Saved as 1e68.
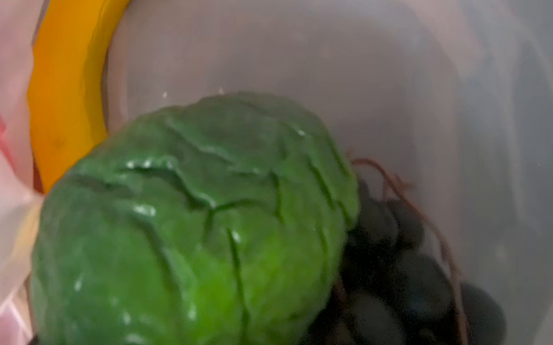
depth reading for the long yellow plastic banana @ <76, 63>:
15.6 centimeters
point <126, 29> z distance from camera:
18.0 centimeters
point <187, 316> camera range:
7.2 centimeters
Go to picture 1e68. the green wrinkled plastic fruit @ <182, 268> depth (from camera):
7.1 centimeters
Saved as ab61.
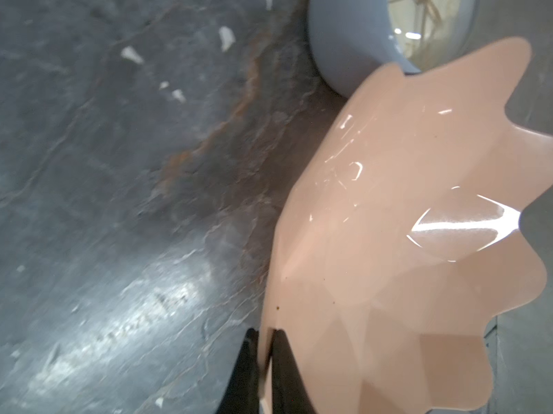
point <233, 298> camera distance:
15.4 centimeters
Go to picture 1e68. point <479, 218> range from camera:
18.2 centimeters
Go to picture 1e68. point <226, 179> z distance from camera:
8.0 centimeters
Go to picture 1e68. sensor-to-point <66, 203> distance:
7.5 centimeters
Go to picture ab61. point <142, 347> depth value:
13.5 centimeters
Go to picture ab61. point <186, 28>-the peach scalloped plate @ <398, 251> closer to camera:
Point <186, 28>
